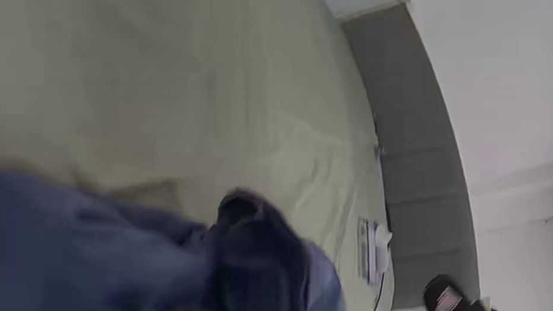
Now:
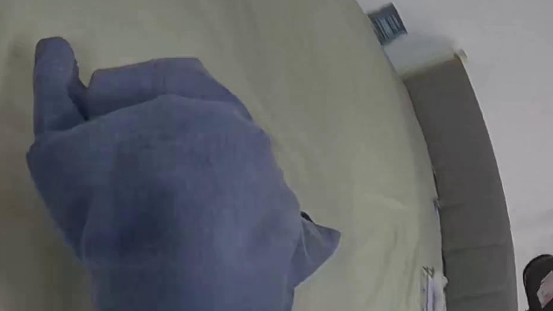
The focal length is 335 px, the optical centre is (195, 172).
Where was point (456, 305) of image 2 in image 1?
[404, 264]
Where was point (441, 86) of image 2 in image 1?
[383, 31]
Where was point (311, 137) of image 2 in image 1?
out of view
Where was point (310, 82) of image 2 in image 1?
out of view
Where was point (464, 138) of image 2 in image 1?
[408, 84]
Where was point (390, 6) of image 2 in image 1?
out of view
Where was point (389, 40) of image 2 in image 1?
out of view
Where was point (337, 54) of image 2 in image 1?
out of view
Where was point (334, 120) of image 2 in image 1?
out of view
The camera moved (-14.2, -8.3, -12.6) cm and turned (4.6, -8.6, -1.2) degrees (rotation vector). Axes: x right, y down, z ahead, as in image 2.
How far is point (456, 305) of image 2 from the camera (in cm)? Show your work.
Match in image 1: (404, 264)
Lens distortion: too large to triangulate
Depth by eye: about 84.6 cm
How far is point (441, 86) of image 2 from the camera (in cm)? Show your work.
Match in image 1: (383, 31)
Lens distortion: too large to triangulate
Depth by eye: about 113.7 cm
